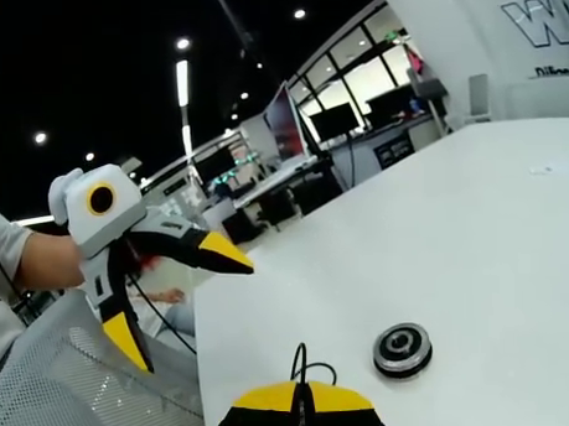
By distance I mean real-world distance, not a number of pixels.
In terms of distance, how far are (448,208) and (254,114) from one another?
16.935ft

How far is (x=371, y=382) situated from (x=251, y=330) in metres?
0.174

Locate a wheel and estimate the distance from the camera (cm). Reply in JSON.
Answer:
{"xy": [401, 349], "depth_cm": 14.2}

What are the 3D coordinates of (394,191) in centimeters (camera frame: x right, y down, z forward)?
(22.4, -5.0, 50.5)

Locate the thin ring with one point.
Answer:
(306, 369)

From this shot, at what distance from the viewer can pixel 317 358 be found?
0.652ft

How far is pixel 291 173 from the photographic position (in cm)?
70.5

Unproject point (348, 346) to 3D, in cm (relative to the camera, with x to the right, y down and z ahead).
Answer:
(5.4, 11.2, 19.6)

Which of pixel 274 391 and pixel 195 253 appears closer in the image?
pixel 274 391

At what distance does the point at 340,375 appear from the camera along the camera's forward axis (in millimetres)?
170

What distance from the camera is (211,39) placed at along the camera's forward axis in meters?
2.387

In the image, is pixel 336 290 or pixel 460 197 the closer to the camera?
pixel 336 290

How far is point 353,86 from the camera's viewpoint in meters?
3.617

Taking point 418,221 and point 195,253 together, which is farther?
point 418,221

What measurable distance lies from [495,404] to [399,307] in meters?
0.129

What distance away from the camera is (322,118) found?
244.5 centimetres

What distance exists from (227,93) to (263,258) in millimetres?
4057

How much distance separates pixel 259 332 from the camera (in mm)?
277

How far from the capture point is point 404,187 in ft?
1.623
